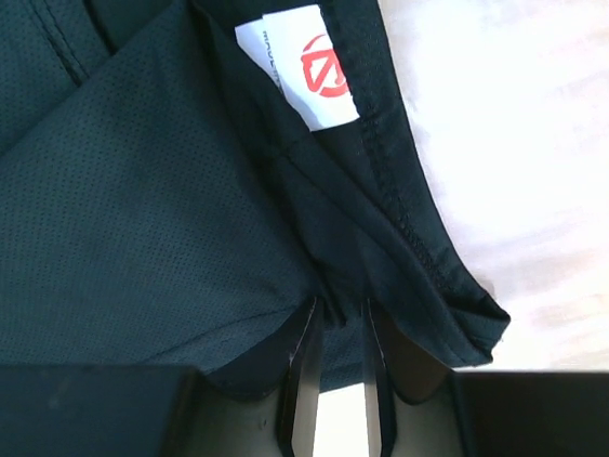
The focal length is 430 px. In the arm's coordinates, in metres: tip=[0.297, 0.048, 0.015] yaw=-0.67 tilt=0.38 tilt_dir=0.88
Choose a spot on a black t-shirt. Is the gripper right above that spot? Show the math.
Black t-shirt: at (176, 210)
Going straight down, the gripper lands at: (339, 310)
Gap right in the image ≈ -0.050 m
Gap up in the image ≈ 0.038 m
Image right, in the arm's axes = (cos(yaw), sin(yaw)) = (cos(-0.67), sin(-0.67)) = (0.784, -0.621)
Image up, in the arm's axes = (-sin(yaw), cos(yaw)) = (0.621, 0.784)
Move = gap right * image right + gap up * image up = -0.050 * (0.784, -0.621) + 0.038 * (0.621, 0.784) = (-0.016, 0.061) m
Goal = tip + move = (0.297, 0.048) + (-0.016, 0.061) = (0.281, 0.109) m
Length of the move = sqrt((-0.016)^2 + 0.061^2) = 0.063 m
Lined up (within 0.02 m)? 0.063 >= 0.02, so no
